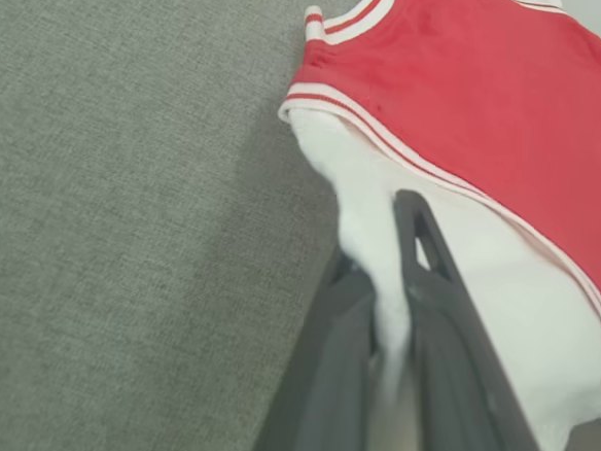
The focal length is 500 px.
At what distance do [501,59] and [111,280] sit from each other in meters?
0.262

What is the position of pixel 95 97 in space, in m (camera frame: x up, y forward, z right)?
(0.045, 0.182, -0.071)

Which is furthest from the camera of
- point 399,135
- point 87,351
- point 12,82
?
point 399,135

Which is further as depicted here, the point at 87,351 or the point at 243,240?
the point at 243,240

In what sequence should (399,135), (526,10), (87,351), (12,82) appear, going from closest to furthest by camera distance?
(87,351), (12,82), (399,135), (526,10)

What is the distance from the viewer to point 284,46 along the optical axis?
0.740 feet

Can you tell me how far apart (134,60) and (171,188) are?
2.19 inches

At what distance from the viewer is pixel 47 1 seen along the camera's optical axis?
0.192 metres

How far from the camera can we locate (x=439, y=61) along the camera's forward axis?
269 mm

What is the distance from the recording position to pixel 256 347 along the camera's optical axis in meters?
0.166

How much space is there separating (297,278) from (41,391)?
0.265ft

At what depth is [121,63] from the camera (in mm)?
192

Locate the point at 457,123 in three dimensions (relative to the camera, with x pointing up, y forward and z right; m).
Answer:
(0.053, 0.248, 0.081)

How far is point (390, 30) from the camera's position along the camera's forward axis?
0.266m

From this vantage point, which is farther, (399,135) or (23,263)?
(399,135)

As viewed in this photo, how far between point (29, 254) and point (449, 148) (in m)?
0.174

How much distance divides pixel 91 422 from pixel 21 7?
145 millimetres

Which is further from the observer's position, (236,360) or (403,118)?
(403,118)

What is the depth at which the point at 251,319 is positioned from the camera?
0.554ft

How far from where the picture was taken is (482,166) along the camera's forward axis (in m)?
0.238

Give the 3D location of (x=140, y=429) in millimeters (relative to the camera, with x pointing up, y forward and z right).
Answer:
(-55, 145, -42)

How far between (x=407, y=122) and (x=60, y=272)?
15.3 centimetres

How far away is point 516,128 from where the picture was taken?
269 millimetres
